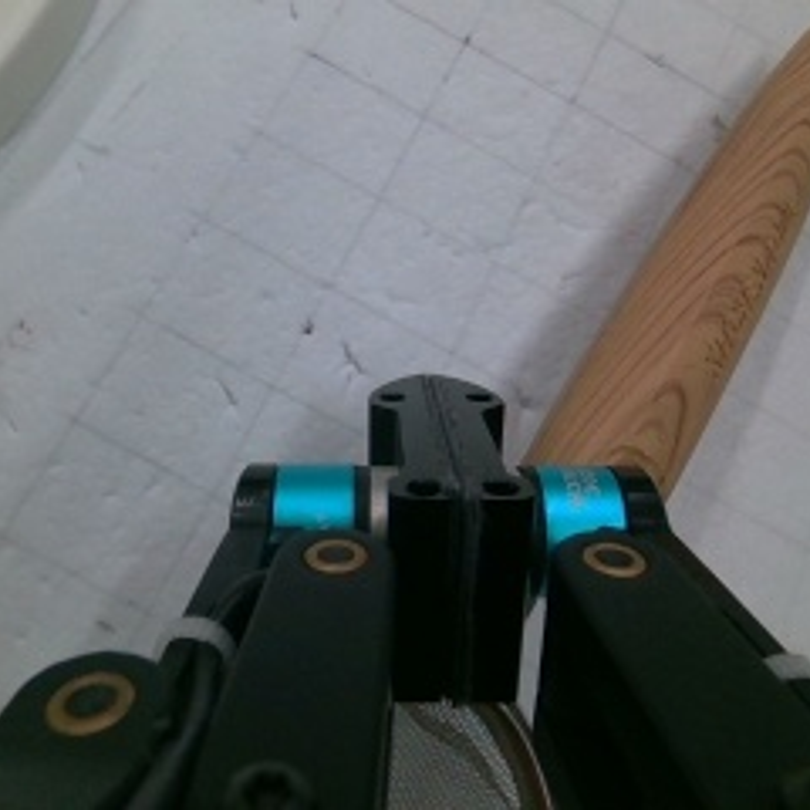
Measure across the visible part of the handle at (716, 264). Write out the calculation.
Real size ~ 2.0 cm
Opposite edges: (664, 235), (770, 294)
Size in pixels = sqrt((770 - 664)**2 + (294 - 235)**2) = 121 px
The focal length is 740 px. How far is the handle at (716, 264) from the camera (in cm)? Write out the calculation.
Distance = focal length * real size / size in pixels = 740 * 2.0 / 121 = 12.2 cm
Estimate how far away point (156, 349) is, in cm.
11.7
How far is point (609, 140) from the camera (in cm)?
14.1
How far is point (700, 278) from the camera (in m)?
0.120
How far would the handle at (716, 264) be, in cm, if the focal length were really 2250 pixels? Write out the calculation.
Distance = focal length * real size / size in pixels = 2250 * 2.0 / 121 = 37.2 cm
